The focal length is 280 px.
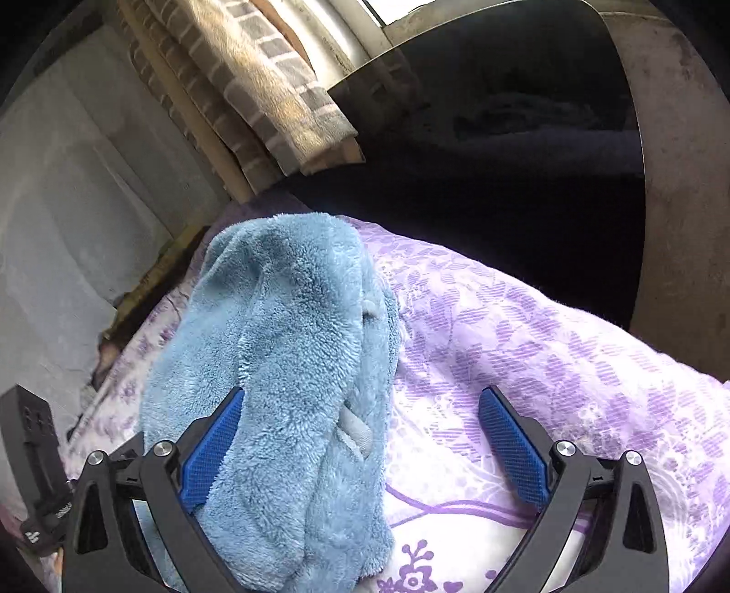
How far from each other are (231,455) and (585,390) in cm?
12.6

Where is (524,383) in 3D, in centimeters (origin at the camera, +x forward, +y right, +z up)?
(9.5, 6.1, -2.8)

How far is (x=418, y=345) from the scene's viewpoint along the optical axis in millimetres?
139

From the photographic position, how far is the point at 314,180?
436 mm

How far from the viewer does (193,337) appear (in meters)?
0.129

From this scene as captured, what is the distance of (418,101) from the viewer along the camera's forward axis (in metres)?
0.267

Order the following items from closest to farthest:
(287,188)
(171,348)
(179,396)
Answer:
(179,396) < (171,348) < (287,188)

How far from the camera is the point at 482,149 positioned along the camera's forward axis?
0.878 ft

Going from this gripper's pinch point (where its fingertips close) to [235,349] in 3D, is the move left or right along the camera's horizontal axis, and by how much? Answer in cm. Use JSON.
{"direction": "left", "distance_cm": 5.7}

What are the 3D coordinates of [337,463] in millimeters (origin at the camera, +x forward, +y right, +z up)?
(73, -8, -43)

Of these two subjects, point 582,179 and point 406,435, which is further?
point 582,179

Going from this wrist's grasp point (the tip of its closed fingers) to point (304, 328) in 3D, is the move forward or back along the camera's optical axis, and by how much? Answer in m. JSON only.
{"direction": "back", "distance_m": 0.042}

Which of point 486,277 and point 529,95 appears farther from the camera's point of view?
point 529,95

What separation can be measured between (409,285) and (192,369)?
12.5 centimetres

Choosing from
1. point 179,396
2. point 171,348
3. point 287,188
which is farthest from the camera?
point 287,188

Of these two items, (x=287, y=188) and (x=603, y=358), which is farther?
(x=287, y=188)

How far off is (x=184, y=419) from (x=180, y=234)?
71.6 cm

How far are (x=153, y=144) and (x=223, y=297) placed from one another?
77.4 centimetres

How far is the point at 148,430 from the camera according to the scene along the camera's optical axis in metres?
0.092

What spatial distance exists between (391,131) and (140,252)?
663mm

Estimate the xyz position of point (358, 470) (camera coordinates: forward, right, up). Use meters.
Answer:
(0.076, -0.002, -0.048)

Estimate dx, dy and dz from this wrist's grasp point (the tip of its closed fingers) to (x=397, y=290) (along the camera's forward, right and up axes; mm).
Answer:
(37, 17, 49)

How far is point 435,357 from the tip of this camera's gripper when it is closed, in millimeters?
35

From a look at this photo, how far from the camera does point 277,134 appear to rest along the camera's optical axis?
241mm

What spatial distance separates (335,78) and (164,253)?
1.951ft

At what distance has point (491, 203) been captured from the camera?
309 millimetres

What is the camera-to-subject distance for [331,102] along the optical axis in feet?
0.797
